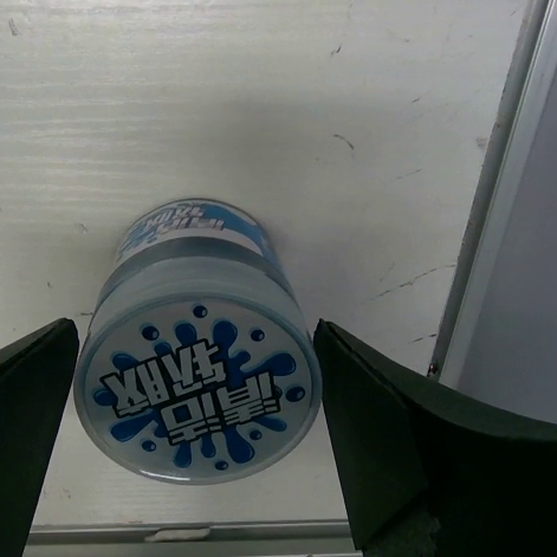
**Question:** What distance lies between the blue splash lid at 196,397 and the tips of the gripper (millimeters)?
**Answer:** 32

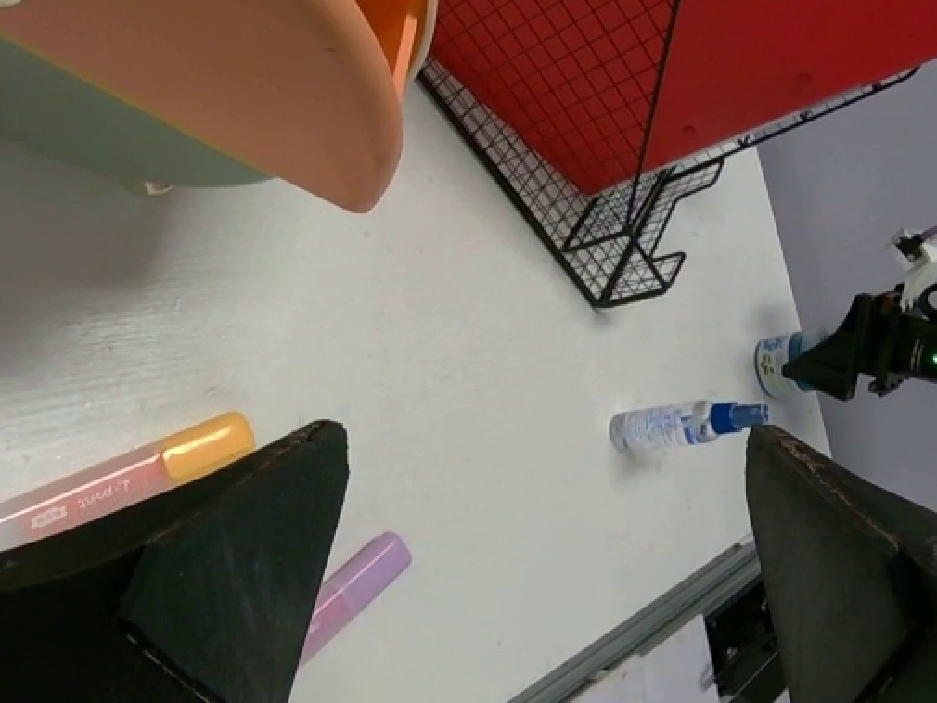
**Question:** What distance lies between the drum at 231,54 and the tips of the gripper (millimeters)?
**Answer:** 117

